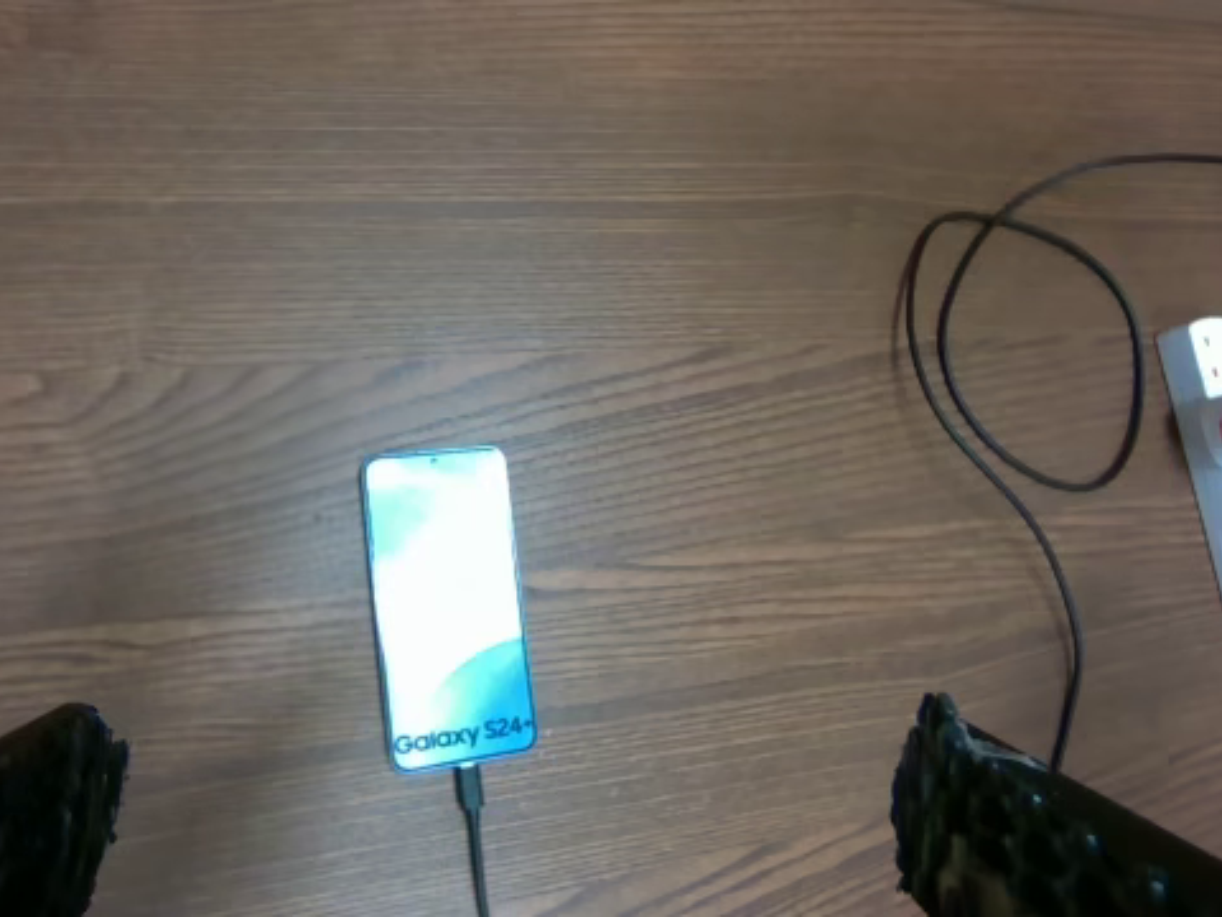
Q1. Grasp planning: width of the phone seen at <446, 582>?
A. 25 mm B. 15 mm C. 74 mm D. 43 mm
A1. C.

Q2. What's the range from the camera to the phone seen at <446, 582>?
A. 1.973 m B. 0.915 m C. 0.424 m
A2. C.

